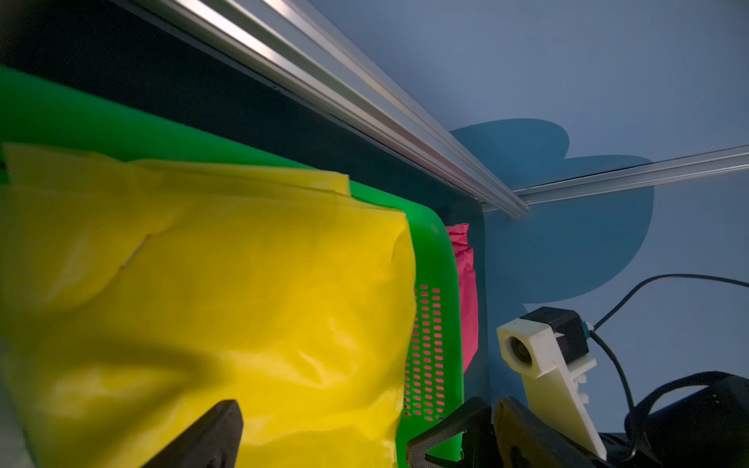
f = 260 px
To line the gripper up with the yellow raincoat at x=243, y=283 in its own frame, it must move 2 centimetres up.
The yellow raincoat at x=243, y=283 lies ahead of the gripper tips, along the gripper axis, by 3 centimetres.
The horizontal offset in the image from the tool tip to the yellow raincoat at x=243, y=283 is 6 centimetres left.
